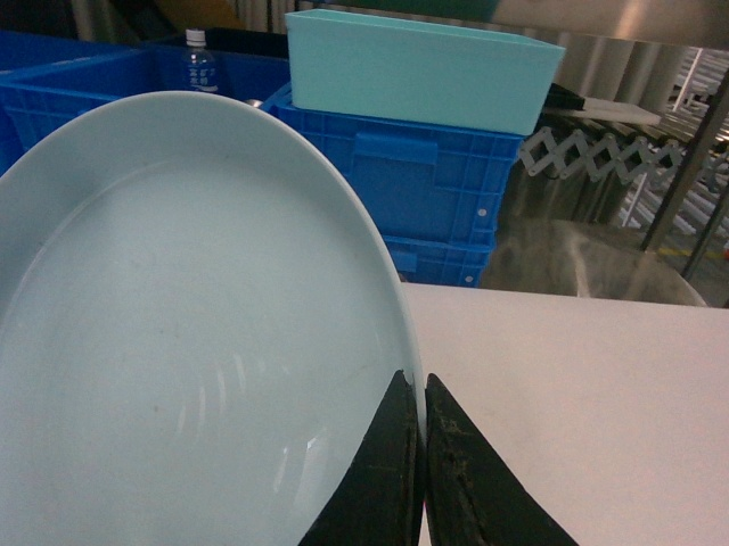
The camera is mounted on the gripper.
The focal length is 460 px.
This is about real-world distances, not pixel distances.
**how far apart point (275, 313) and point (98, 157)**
~7.6 centimetres

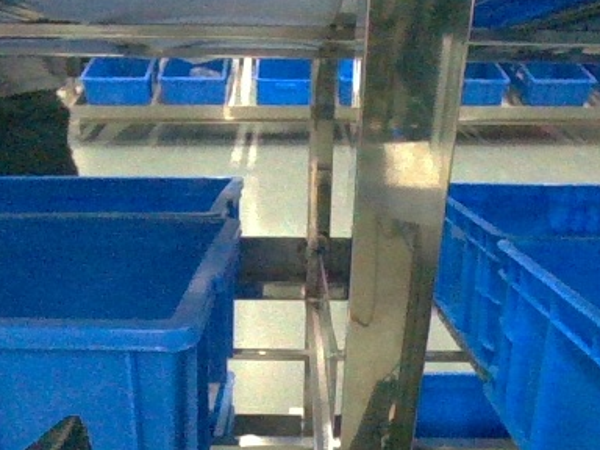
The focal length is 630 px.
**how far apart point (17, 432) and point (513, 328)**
~41.9 centimetres

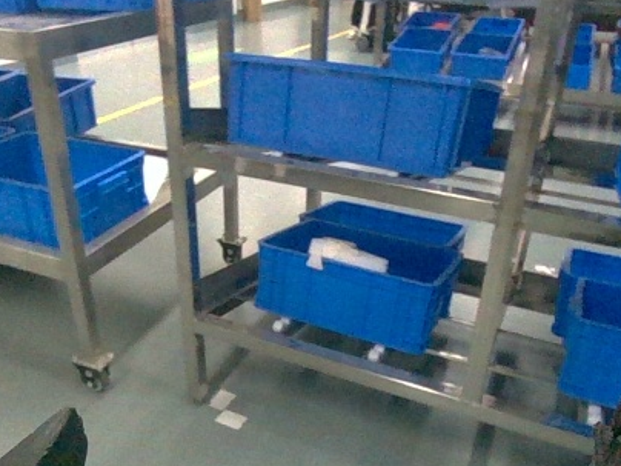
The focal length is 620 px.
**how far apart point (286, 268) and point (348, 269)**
~14.8 centimetres

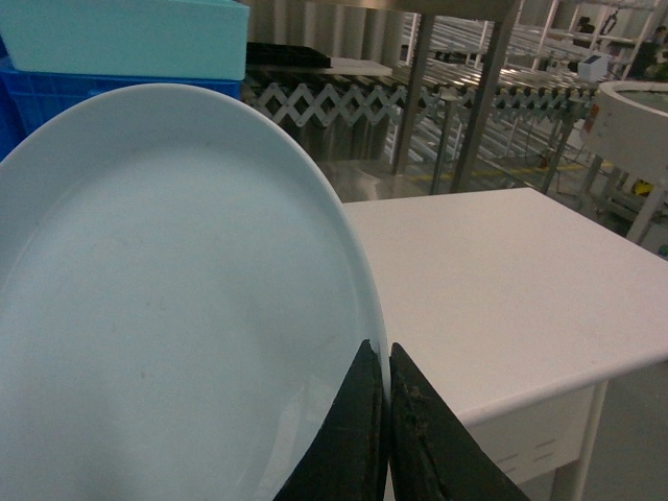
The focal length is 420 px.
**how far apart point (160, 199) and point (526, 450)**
~84.8 centimetres

